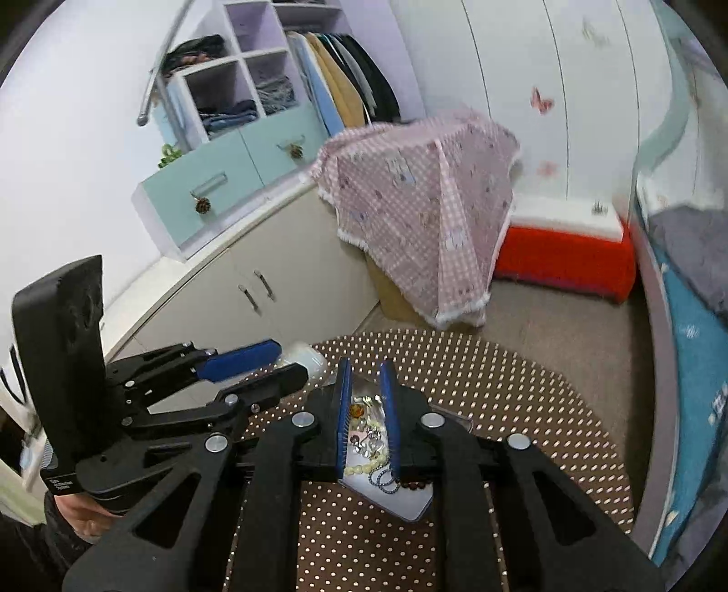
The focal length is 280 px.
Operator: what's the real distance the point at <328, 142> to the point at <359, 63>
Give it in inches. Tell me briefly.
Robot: Around 20.5 inches.
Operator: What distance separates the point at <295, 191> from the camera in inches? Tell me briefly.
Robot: 35.3 inches from the camera.
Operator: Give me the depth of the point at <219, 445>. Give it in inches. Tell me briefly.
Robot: Looks like 2.4 inches.
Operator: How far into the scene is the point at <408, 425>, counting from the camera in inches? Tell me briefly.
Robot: Close to 3.0 inches.
